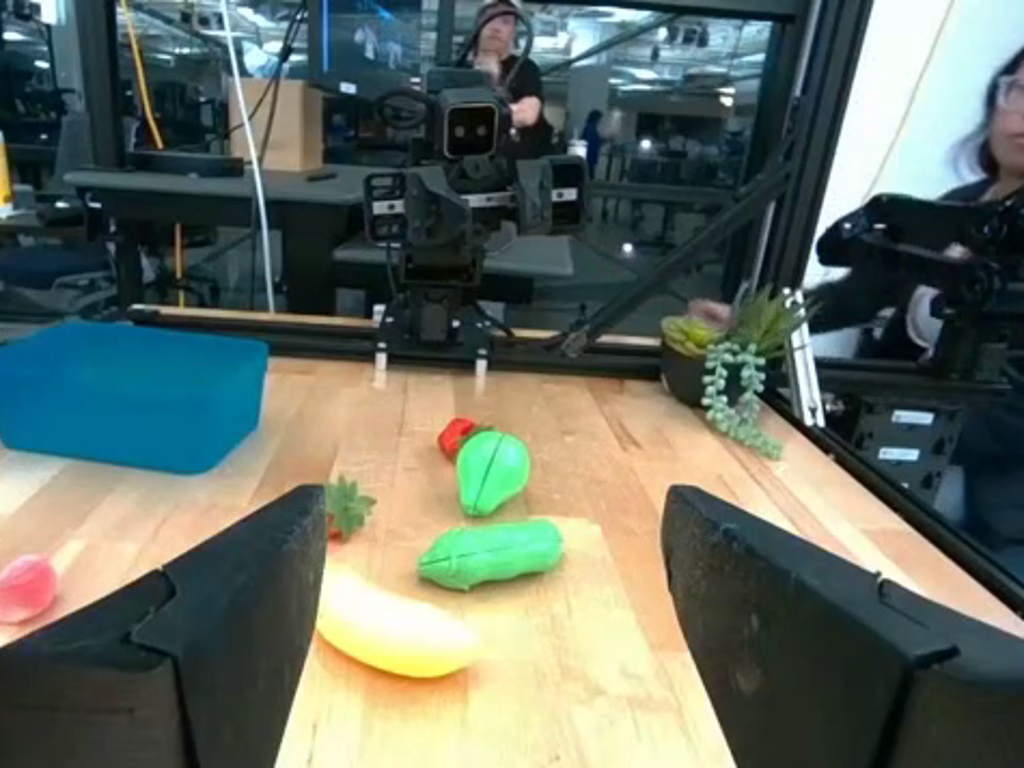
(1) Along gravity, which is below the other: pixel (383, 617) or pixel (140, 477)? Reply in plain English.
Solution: It's pixel (140, 477).
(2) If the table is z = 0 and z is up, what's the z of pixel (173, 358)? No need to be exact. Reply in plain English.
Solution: Its height is 2 inches.
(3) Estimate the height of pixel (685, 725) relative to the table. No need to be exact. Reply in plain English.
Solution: It's 0 inches up.
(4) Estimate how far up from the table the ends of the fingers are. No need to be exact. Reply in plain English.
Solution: The tips are 7 inches up.
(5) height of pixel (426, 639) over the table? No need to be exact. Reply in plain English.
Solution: It's 1 inch up.
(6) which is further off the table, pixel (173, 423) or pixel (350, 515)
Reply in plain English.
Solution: It's pixel (173, 423).
